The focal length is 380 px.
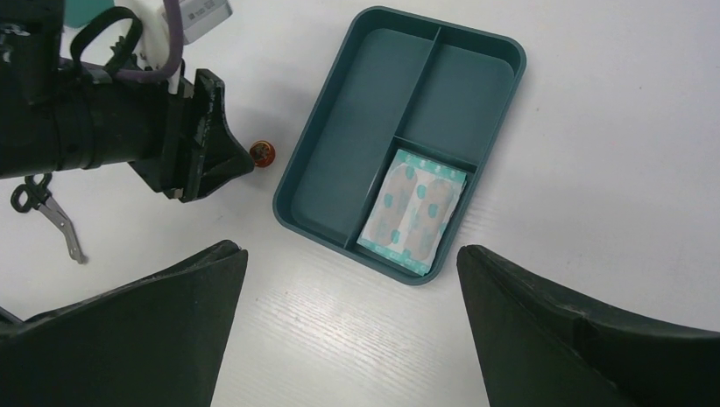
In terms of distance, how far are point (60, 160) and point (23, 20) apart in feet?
0.273

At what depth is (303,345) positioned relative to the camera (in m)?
0.336

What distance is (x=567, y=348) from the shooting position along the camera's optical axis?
7.4cm

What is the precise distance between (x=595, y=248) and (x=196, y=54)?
0.432m

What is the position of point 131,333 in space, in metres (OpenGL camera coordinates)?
(-0.045, -0.026, -0.074)

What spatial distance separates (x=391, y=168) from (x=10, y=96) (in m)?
0.247

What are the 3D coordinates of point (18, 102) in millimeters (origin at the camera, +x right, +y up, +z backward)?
(-171, 50, -186)

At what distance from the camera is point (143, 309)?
79 mm

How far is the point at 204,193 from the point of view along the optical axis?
0.303 metres

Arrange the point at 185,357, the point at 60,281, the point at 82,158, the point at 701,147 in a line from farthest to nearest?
the point at 60,281 → the point at 701,147 → the point at 82,158 → the point at 185,357

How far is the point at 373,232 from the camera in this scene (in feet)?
1.063

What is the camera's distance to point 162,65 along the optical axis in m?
0.234

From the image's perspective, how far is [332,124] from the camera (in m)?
0.359

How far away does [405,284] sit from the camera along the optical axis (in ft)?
1.053

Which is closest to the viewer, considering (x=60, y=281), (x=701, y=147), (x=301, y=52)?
(x=701, y=147)

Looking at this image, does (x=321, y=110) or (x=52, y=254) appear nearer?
(x=321, y=110)

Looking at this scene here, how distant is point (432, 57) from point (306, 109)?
0.128 meters

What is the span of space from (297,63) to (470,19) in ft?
0.560

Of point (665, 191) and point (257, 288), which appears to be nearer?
point (665, 191)

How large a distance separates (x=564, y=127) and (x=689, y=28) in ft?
0.391

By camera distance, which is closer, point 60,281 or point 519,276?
point 519,276

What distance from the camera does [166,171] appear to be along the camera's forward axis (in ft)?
0.860

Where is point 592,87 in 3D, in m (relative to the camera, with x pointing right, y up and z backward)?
(0.190, 0.095, -0.307)
